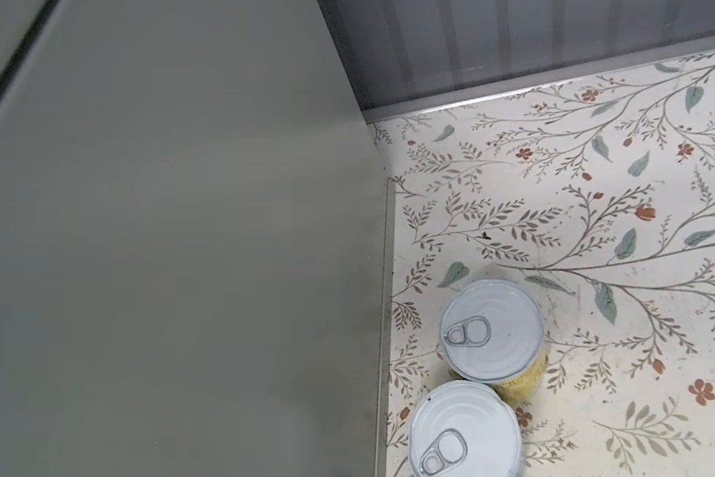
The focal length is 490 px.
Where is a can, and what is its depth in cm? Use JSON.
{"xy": [489, 323], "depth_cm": 35.0}
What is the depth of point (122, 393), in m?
0.142
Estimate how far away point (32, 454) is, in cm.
11.4
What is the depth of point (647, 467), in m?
0.335
